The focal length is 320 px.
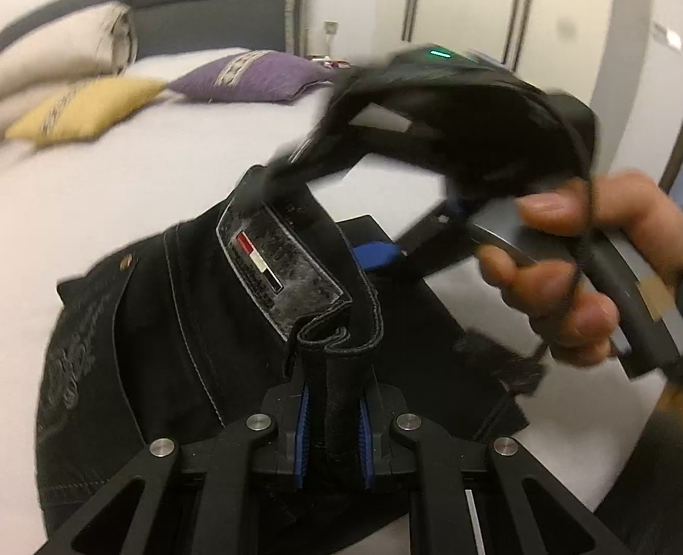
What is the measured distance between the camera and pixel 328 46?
180.2 centimetres

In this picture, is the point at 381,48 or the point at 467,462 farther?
the point at 381,48

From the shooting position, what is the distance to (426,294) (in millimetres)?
246

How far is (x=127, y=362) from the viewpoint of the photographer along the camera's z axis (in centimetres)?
13.9

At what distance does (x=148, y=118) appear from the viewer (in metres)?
0.693

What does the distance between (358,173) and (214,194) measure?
0.221 meters

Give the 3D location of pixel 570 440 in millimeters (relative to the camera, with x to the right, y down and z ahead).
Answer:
(196, 137, 191)

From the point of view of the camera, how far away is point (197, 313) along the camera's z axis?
16.0 cm

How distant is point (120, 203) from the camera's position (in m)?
0.368

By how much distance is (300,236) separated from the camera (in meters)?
0.159

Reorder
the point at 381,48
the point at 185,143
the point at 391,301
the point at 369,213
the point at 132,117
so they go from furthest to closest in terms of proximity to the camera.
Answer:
1. the point at 381,48
2. the point at 132,117
3. the point at 185,143
4. the point at 369,213
5. the point at 391,301

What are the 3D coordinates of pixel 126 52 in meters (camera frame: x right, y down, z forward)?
(-1.128, -1.202, 1.065)

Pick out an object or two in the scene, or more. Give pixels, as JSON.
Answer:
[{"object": "waistband", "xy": [336, 353]}, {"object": "white bed", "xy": [34, 215]}]

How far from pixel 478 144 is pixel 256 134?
0.558 m

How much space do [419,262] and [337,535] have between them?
18.9 centimetres

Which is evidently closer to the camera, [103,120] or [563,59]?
[103,120]

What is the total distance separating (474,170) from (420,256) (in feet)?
0.292

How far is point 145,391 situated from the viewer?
132mm
